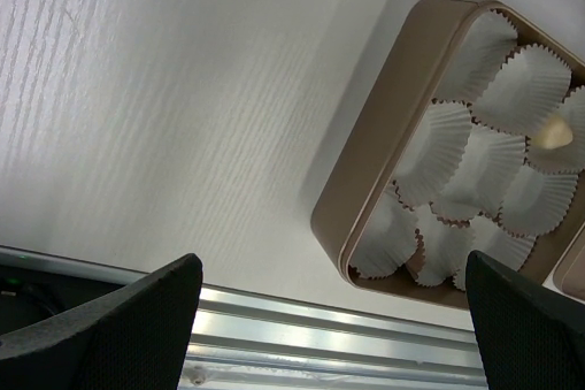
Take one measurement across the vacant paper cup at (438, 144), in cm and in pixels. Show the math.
Real span ≈ 7.4 cm
Edges: (407, 204), (460, 103)
Span in pixels = √((460 - 407)² + (204 - 103)²) = 114 px
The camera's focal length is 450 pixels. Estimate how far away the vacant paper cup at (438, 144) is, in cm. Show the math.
Depth = focal length · real span / span in pixels = 450 · 7.4 / 114 = 29.2 cm
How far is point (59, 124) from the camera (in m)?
0.232
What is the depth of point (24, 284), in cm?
25.3
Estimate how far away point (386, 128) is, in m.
0.263
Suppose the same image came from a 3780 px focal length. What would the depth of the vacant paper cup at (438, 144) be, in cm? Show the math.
Depth = focal length · real span / span in pixels = 3780 · 7.4 / 114 = 245.4 cm
